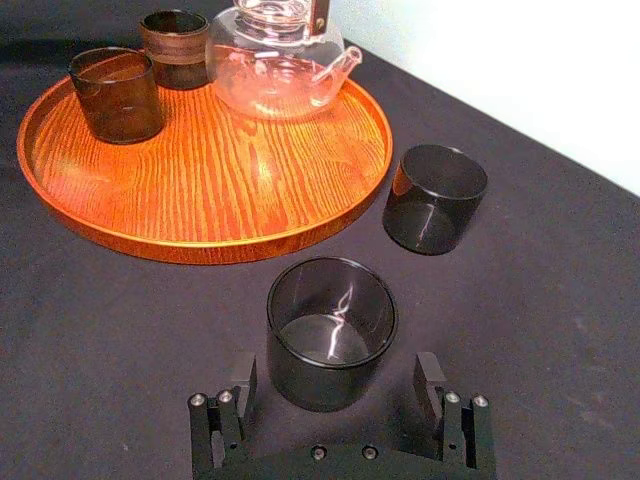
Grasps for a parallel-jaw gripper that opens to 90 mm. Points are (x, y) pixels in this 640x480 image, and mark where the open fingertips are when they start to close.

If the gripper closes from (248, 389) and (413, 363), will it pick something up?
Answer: Yes

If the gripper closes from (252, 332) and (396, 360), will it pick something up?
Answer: Yes

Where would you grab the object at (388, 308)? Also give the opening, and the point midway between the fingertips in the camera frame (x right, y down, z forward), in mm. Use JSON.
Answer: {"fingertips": [[251, 333], [396, 369]], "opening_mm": 89, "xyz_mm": [1, 62, 234]}

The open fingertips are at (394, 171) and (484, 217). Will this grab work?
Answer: Yes

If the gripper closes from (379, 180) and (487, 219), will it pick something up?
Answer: Yes

